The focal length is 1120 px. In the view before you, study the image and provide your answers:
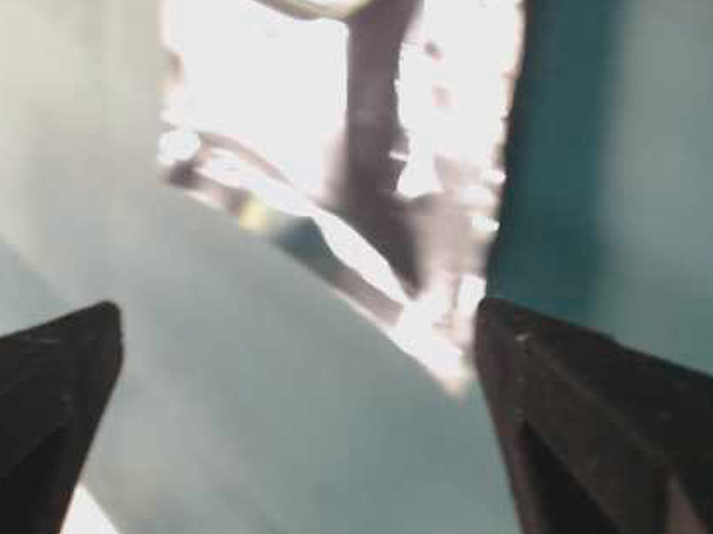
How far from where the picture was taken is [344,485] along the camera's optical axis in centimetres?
38.7

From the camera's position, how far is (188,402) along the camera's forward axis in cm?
48.2

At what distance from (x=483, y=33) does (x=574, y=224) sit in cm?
5.3

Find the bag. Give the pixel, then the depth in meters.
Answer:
(347, 83), 0.329 meters

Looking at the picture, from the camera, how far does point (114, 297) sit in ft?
1.743

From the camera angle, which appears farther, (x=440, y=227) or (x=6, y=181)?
(x=6, y=181)

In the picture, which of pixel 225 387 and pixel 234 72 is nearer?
pixel 234 72

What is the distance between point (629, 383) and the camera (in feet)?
0.360

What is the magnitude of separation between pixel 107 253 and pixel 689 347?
1.107ft

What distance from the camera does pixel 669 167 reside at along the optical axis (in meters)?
0.250

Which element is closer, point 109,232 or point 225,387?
point 225,387

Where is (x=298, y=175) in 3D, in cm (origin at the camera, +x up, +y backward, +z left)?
(2.9, -35.8, 1.9)

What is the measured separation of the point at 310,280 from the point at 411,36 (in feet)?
0.355

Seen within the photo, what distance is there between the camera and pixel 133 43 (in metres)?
0.464

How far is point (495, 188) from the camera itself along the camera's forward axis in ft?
0.940

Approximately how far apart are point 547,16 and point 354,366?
0.142m

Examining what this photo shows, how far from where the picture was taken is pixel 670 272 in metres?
0.255

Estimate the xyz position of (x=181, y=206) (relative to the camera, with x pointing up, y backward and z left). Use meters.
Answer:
(0.025, -0.455, 0.072)
